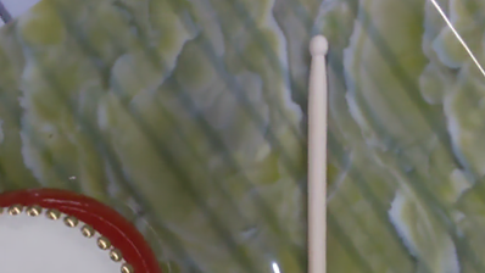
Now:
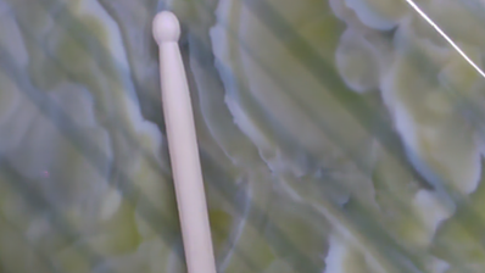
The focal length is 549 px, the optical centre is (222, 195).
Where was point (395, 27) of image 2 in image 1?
[459, 67]
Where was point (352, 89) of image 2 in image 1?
[426, 101]
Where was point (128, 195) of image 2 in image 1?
[275, 148]
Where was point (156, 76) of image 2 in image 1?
[305, 75]
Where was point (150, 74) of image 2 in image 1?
[301, 73]
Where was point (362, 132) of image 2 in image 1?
[427, 129]
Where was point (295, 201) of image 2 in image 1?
[379, 166]
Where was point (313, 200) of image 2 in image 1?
[390, 167]
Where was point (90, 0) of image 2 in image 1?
[270, 18]
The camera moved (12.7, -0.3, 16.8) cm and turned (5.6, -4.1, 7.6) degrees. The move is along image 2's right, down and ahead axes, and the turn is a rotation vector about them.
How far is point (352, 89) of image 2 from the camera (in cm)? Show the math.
Match in image 1: (426, 101)
Lens distortion: small
With the camera's turn undone = (426, 101) rotated by (-5.6, 4.1, -7.6) degrees = (458, 124)
Shift in x = 458 - 352 = 106 px
Pixels from centre = 458 - 222 = 236 px
Depth = (focal length * move right - pixels from centre * move ahead) / shift = (549 * 12.7 - 236 * 16.8) / 106 = (6972.3 - 3964.8) / 106 = 3007.5 / 106 = 28.4 cm
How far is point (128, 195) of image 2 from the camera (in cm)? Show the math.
Match in image 1: (275, 148)
Lens distortion: small
With the camera's turn undone = (275, 148) rotated by (-5.6, 4.1, -7.6) degrees = (311, 192)
Shift in x = 311 - 128 = 183 px
Pixels from centre = 311 - 222 = 89 px
Depth = (focal length * move right - pixels from centre * move ahead) / shift = (549 * 12.7 - 89 * 16.8) / 183 = (6972.3 - 1495.2) / 183 = 5477.1 / 183 = 29.9 cm
